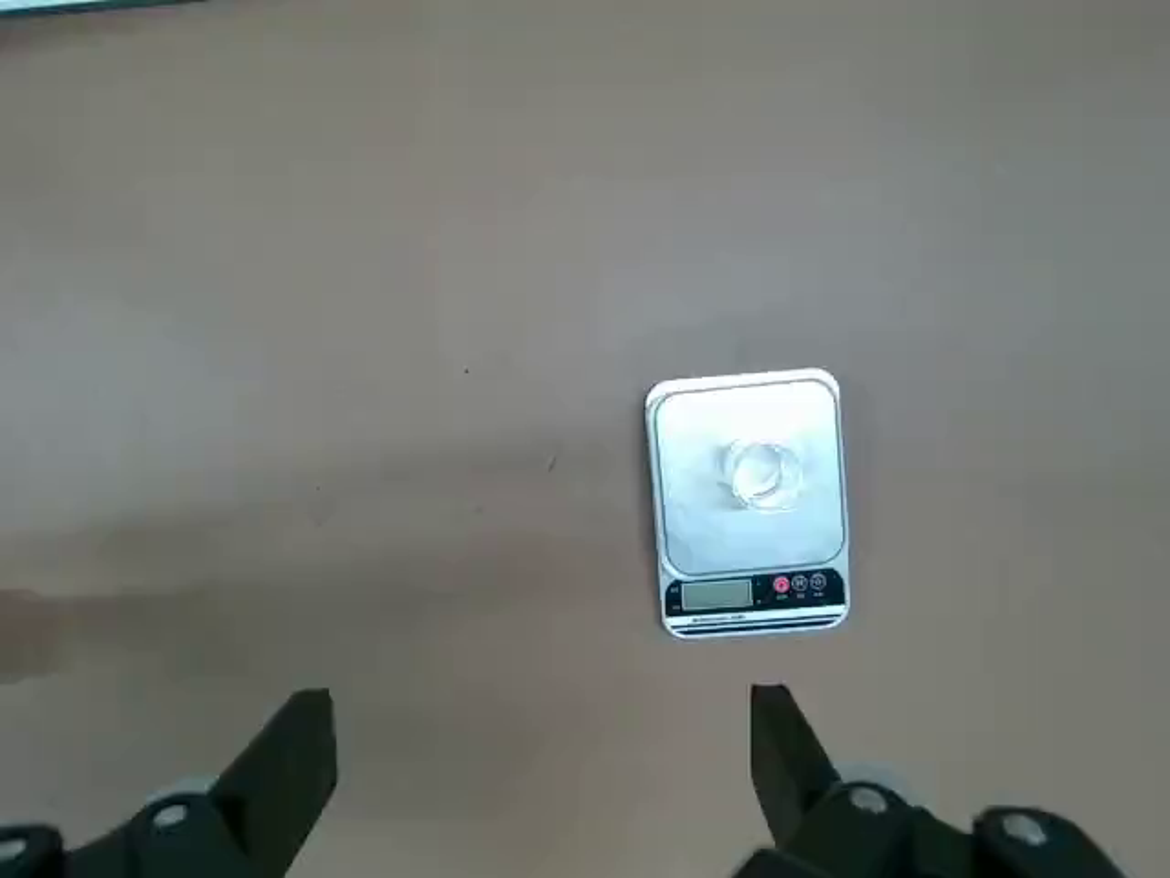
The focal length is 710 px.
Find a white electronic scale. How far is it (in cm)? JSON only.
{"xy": [679, 480], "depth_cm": 53.2}
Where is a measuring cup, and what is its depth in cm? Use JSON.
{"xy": [761, 472], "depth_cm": 52.7}
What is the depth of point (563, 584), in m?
0.574
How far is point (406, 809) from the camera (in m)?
0.595
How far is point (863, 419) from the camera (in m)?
0.553
